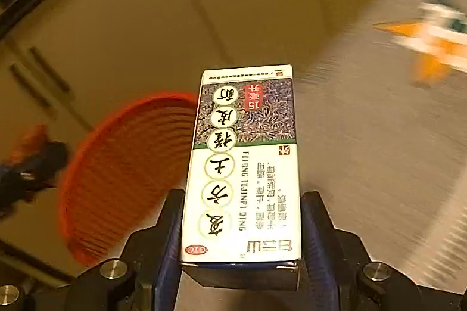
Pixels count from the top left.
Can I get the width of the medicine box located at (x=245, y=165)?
A grasp on the medicine box located at (x=245, y=165) requires a jaw opening of about 3.5 centimeters.
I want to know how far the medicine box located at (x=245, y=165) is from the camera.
The medicine box located at (x=245, y=165) is at a depth of 11.1 centimeters.
